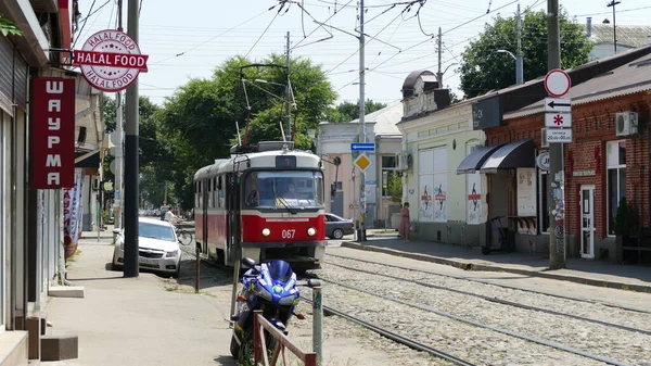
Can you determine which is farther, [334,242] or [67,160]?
[334,242]

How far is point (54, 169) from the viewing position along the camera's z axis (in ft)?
34.8

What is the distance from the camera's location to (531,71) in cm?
6025

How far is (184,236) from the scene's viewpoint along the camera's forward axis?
42.4m

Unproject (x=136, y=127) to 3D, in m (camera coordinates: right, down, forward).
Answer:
(-4.13, -1.21, 20.83)

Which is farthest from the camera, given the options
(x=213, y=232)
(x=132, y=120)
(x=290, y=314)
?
(x=213, y=232)

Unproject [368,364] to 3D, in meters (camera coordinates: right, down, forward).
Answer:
(0.50, 2.12, 11.16)

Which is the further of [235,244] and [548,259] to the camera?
[548,259]

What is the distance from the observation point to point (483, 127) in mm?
34250

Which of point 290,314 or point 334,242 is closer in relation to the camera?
point 290,314

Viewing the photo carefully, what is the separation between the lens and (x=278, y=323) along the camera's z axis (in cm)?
995

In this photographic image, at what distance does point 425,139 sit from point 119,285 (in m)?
23.4

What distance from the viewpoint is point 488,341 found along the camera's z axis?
12242 mm

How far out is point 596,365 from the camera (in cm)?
1034

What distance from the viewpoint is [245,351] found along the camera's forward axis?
10.5 meters

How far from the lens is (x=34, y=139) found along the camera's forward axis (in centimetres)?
1061

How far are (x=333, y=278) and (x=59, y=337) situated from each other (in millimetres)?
12861

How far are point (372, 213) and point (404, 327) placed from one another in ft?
157

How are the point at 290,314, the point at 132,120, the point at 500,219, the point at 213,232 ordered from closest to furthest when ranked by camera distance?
the point at 290,314 → the point at 132,120 → the point at 213,232 → the point at 500,219

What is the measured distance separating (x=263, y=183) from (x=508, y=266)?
8.16 metres

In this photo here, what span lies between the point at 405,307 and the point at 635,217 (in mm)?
11259

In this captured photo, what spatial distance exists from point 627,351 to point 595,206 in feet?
56.0

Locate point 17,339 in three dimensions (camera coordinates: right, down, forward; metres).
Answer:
(-2.96, 1.50, 9.19)
